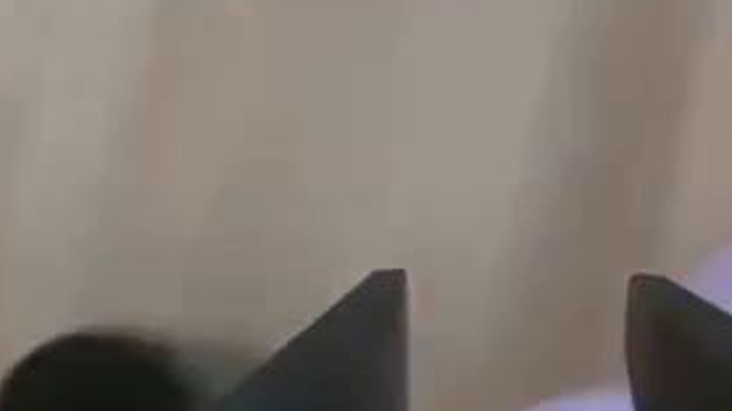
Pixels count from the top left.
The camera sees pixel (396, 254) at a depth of 39.0 centimeters.
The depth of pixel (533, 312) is 37.8 centimeters.
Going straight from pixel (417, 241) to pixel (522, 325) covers 6.1 centimeters.
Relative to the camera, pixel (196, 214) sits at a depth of 40.5 centimeters.
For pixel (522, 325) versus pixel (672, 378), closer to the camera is pixel (672, 378).
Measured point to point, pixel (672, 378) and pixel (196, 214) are 33.6 centimeters apart.
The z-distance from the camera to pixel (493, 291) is 38.2 centimeters.
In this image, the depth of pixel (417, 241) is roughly 38.9 centimeters.
